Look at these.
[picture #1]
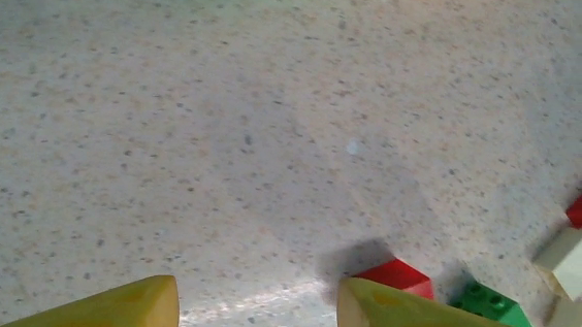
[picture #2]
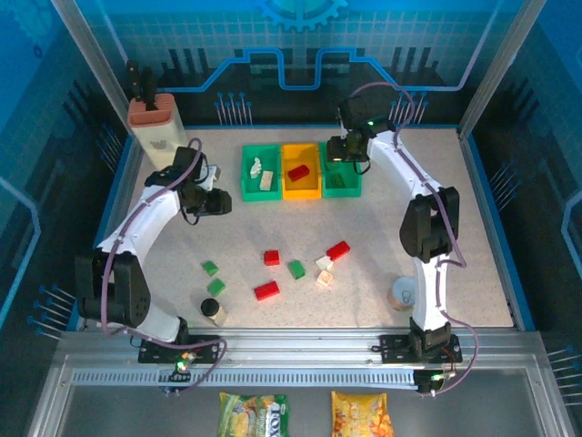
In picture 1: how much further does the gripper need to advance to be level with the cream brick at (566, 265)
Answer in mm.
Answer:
Around 140 mm
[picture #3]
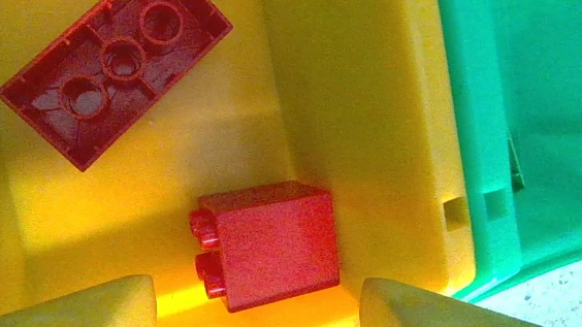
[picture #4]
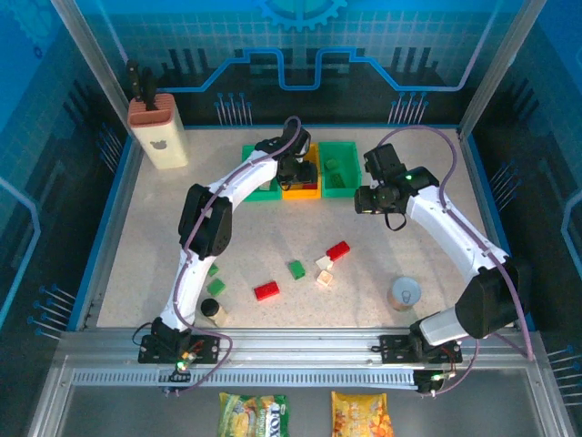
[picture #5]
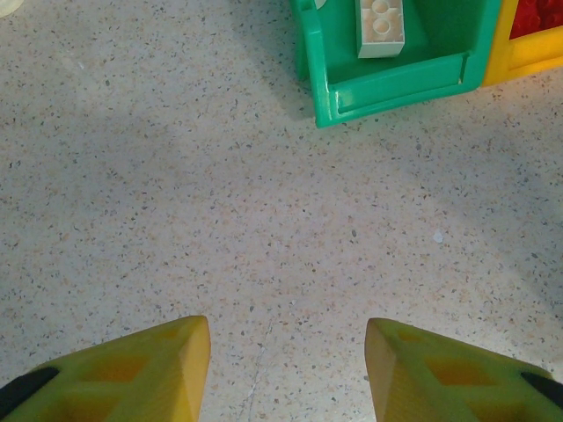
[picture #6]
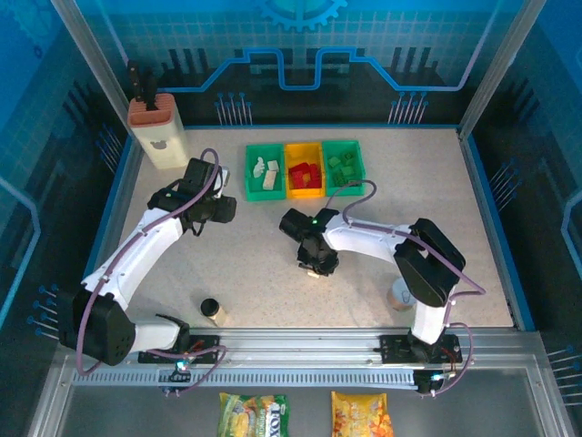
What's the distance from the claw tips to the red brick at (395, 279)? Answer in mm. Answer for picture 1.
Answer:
Around 167 mm
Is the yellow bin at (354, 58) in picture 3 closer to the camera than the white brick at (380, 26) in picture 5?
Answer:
Yes
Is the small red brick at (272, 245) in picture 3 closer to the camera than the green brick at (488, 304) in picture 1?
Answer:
Yes
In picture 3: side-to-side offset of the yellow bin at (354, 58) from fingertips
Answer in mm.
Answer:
Right: 25 mm
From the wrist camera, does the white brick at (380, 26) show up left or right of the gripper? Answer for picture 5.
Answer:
Right
